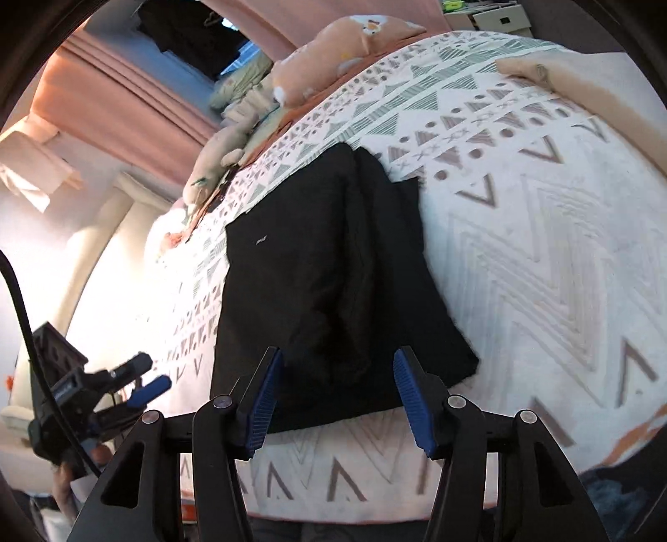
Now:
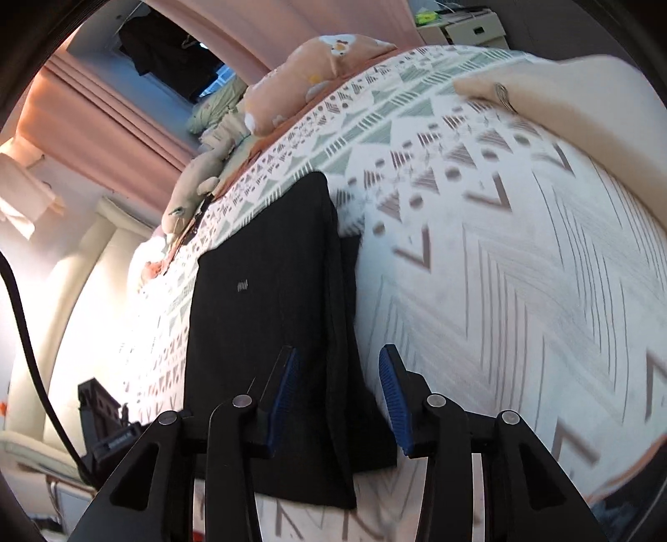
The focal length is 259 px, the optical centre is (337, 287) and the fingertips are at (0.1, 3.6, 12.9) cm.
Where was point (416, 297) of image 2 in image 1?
[486, 229]
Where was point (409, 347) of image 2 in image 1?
[486, 274]
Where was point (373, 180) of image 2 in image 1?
[425, 138]
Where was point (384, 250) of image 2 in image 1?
[448, 192]
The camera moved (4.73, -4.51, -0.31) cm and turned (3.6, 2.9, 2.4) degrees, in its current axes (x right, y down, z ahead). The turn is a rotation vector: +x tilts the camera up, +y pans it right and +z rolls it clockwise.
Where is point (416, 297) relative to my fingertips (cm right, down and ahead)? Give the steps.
In image 1: (486, 229)
Lens distortion: too large to triangulate
Estimated depth: about 18.3 cm
Right of the camera: about 5.8 cm
Down from the camera: about 0.7 cm
From the fingertips = (right, down, depth) - fingertips = (5.8, 0.7, 18.3) - (0.1, 3.6, 12.9) = (5.7, -2.9, 5.4) cm
Would closing now pinch that exact spot? no
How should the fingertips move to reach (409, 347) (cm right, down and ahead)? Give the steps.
In image 1: (486, 274)
Lens distortion: too large to triangulate
Estimated depth: about 17.0 cm
Right of the camera: about 4.9 cm
Down from the camera: about 4.1 cm
From the fingertips = (right, down, depth) - fingertips = (4.9, 4.1, 17.0) - (0.1, 3.6, 12.9) = (4.8, 0.5, 4.1) cm
Would closing now pinch that exact spot? no
